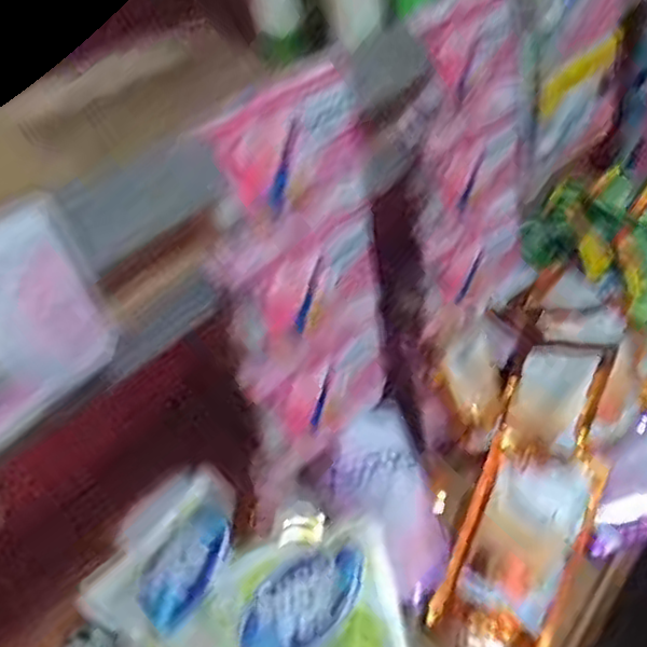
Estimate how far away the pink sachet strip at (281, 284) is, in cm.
44.8
